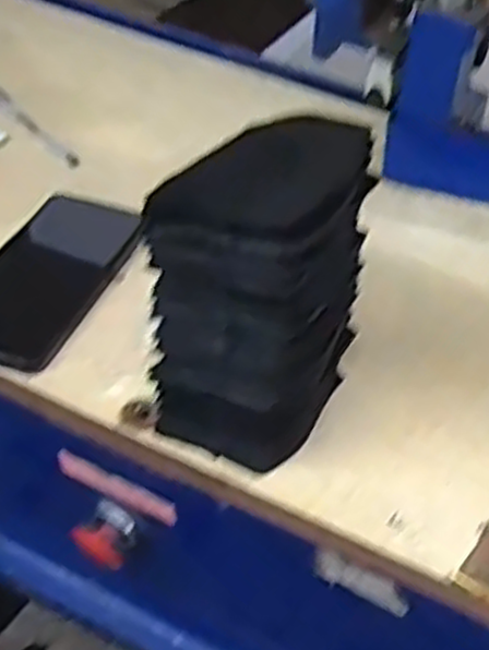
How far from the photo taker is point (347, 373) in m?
0.49

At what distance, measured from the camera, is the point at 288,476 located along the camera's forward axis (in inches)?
17.62

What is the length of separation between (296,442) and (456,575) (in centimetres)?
11.5

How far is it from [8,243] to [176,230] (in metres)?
0.23

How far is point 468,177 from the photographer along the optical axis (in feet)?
2.07

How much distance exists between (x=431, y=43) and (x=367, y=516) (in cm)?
34.6

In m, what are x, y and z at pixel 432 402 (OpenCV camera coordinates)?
(0.116, 0.048, 0.487)

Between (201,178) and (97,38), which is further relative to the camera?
(97,38)

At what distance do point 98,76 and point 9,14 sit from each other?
0.478 ft

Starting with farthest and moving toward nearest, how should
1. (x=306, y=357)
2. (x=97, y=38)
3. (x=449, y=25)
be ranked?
(x=97, y=38) → (x=449, y=25) → (x=306, y=357)

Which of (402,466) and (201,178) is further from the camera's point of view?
(402,466)

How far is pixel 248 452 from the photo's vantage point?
43.6cm

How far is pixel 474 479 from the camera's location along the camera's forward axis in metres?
0.45

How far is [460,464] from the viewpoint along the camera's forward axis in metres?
0.45

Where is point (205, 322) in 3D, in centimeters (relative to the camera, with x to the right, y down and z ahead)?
(-1.8, -0.1, 39.1)

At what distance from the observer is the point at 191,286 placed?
0.38 m

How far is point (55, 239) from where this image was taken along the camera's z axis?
1.936 ft

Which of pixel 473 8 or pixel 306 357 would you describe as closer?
pixel 306 357

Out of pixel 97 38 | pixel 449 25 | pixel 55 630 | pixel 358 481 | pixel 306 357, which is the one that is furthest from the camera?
pixel 97 38

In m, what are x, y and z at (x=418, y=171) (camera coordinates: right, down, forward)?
(0.137, -0.119, 0.635)

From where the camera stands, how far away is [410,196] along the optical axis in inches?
24.91

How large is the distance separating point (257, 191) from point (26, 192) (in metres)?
0.30

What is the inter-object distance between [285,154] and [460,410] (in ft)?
0.65
